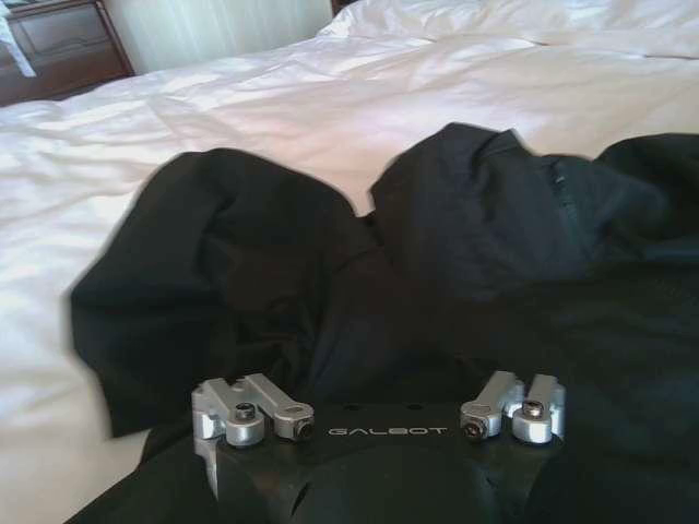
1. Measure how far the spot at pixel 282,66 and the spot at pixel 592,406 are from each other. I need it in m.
Best guess: 1.012m.
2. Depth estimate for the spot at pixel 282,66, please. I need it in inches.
39.6in, roughly.
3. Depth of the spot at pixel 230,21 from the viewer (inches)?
I'd estimate 119.5in.
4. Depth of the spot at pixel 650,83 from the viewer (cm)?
It's about 50.8cm away.
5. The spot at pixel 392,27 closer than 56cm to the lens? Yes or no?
No.
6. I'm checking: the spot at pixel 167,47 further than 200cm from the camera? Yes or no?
Yes.
